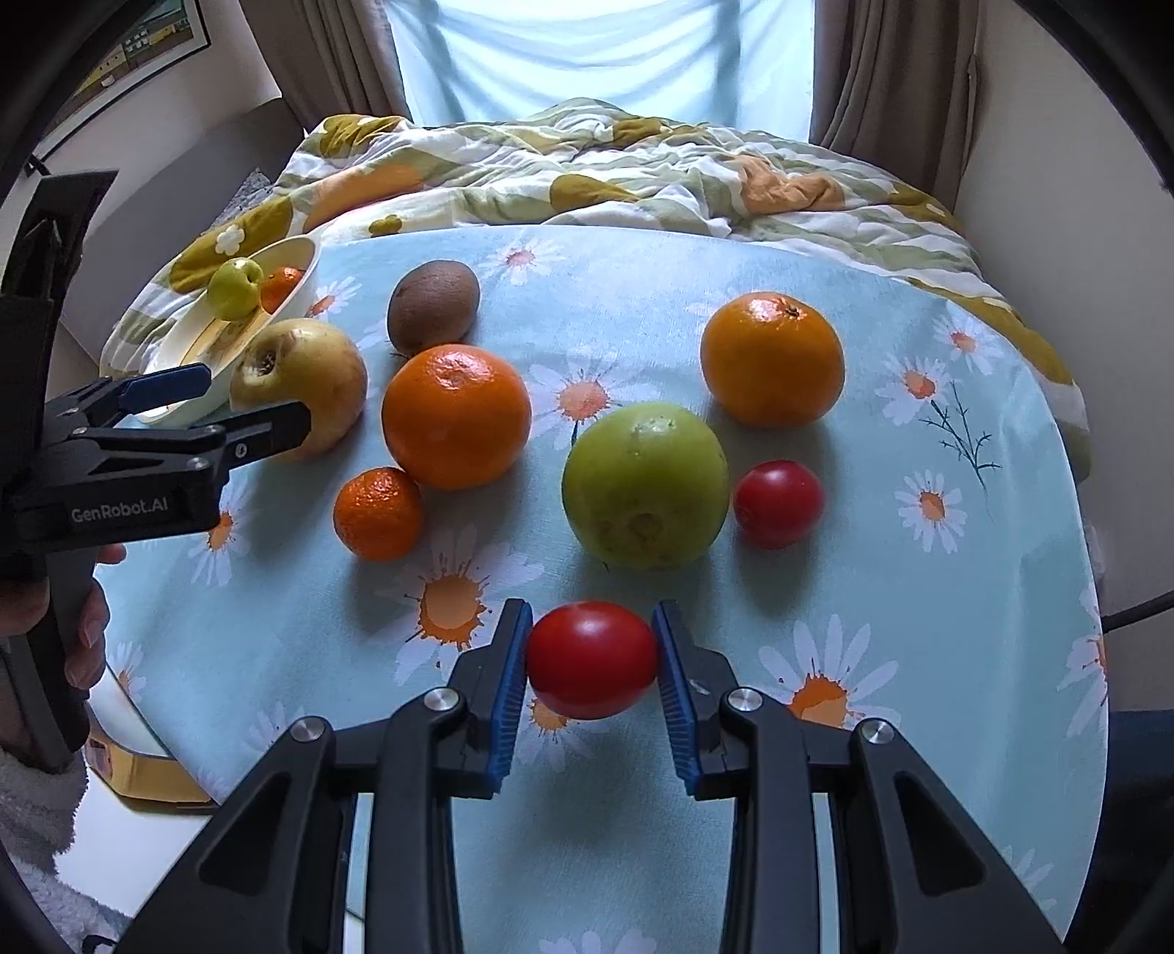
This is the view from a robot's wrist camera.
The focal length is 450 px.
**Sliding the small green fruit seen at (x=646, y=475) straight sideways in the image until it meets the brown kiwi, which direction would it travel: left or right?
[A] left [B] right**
A

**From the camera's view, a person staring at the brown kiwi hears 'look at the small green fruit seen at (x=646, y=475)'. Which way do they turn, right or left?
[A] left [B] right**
B

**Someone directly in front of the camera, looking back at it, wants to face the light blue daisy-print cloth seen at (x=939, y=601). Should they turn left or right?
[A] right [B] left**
B

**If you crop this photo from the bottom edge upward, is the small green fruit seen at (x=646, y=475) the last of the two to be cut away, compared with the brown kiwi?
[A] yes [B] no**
B

